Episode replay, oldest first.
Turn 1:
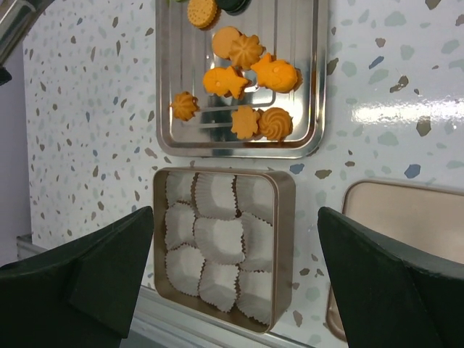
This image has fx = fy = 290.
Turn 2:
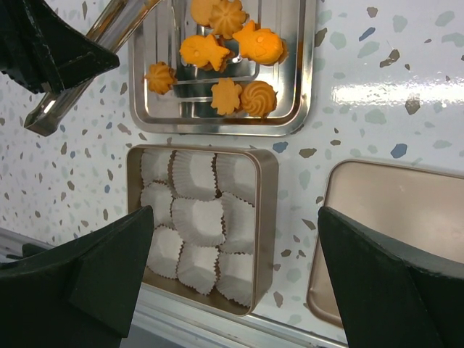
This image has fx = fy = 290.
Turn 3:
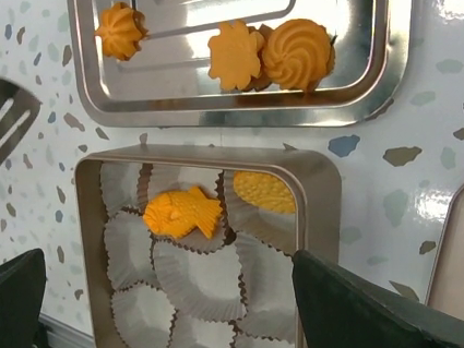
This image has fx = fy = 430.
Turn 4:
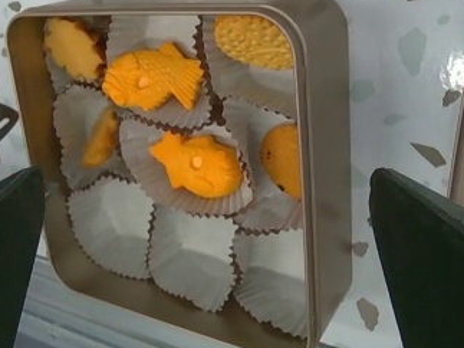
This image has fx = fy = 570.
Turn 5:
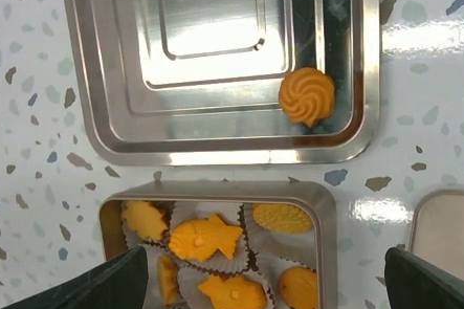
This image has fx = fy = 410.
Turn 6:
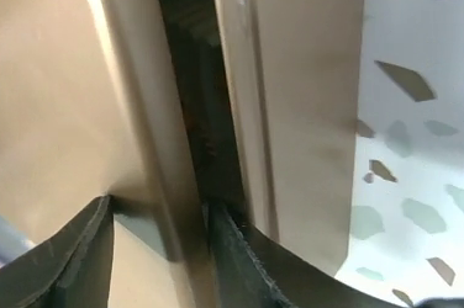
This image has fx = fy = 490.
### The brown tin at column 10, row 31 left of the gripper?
Yes

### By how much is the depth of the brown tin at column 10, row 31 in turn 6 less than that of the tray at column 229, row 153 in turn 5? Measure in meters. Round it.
0.22 m

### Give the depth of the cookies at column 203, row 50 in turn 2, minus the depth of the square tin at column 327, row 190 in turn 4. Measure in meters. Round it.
0.06 m

